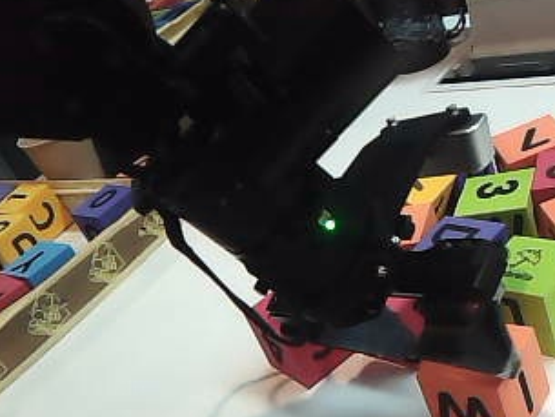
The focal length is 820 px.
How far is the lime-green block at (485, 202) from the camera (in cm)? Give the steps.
Real size ≈ 5.2 cm
Edge pixels: (457, 203), (530, 201)
Size in pixels = sqrt((530 - 457)^2 + (203 - 201)^2) = 73 px
Depth = focal length * real size / size in pixels = 820 * 5.2 / 73 = 58.4 cm
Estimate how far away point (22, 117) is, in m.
0.301
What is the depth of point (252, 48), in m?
0.309
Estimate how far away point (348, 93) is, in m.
0.323
